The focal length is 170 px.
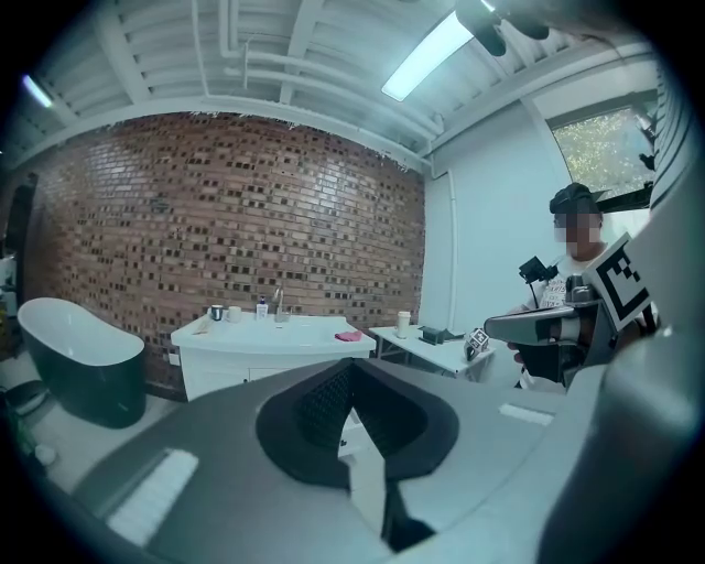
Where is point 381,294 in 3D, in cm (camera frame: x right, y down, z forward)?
(26.3, 13.4, 152.1)

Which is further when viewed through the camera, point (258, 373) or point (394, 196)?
point (394, 196)

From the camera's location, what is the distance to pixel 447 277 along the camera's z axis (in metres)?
1.46

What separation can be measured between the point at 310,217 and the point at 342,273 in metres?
0.52

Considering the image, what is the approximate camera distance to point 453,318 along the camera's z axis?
1.34m

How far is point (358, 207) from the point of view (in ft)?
4.62

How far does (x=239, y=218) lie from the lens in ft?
3.35

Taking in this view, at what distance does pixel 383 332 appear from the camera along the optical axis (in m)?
1.30

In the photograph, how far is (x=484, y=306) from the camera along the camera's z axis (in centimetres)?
109.6

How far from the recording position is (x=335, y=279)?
1332 mm

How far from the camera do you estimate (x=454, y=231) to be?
138.7 cm

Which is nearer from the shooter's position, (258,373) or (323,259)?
(258,373)

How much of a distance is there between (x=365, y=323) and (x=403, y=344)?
48.3 cm

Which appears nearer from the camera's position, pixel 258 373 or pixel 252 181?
pixel 258 373

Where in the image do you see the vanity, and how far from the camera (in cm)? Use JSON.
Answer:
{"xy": [274, 333], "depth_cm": 86.7}

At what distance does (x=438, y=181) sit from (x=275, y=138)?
1.69 meters

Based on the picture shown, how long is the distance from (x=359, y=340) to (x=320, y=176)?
130.0 centimetres

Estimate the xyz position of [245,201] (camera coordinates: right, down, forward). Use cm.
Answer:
(-79.1, -58.2, 103.0)
